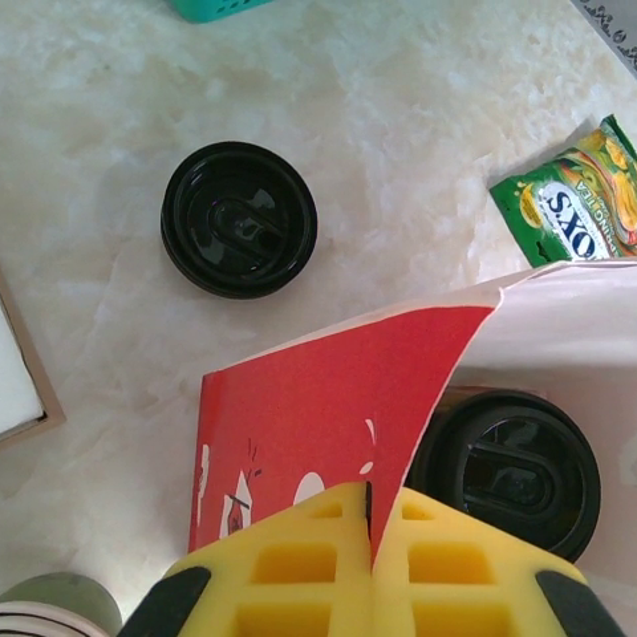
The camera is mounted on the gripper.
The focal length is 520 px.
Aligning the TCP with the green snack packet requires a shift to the right.
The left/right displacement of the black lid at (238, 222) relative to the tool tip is eight centimetres left.
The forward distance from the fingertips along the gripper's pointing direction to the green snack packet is thirty-six centimetres.
